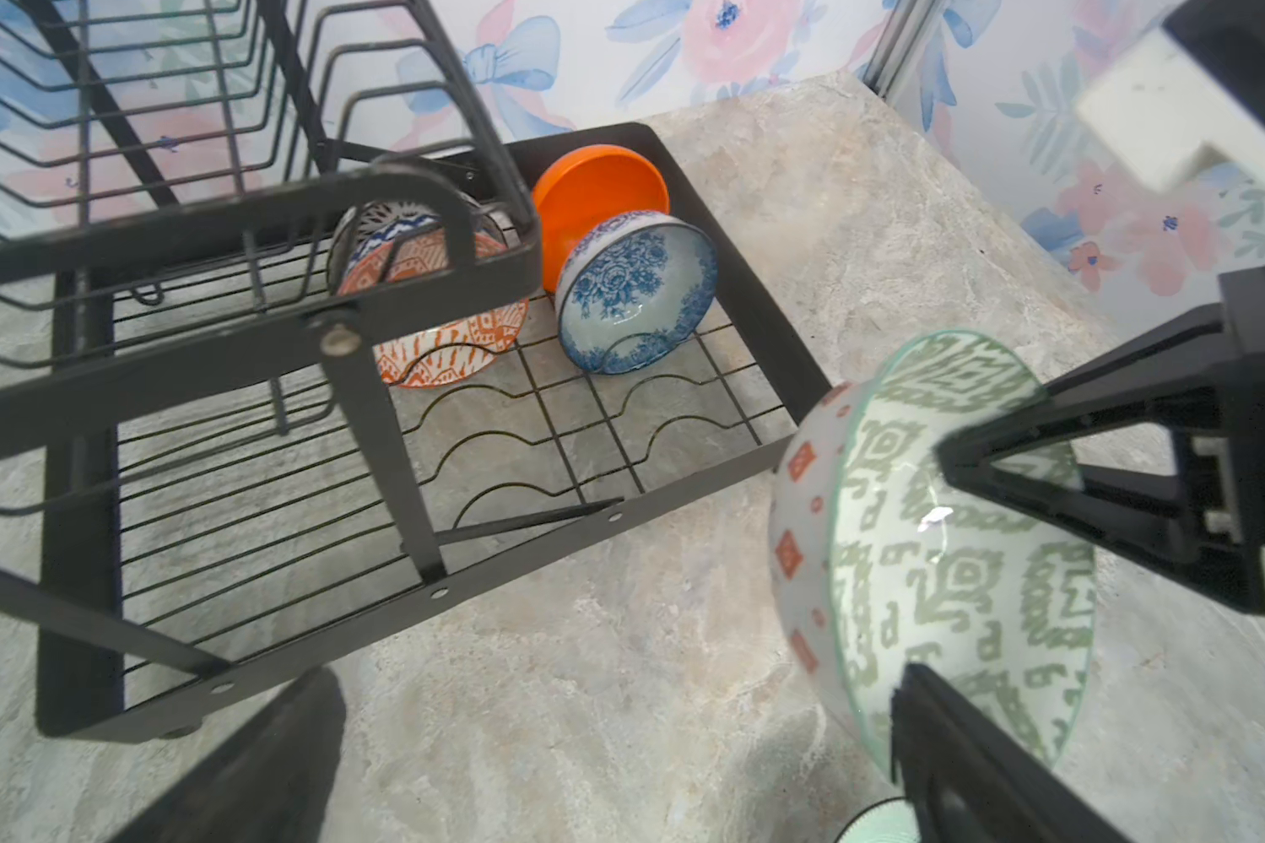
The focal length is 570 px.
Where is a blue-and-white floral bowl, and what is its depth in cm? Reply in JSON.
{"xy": [634, 295], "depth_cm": 41.8}
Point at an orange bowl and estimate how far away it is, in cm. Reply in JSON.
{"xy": [600, 182], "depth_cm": 39.5}
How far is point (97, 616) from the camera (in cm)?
17.0
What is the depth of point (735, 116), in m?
0.60
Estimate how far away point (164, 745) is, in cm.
27.5
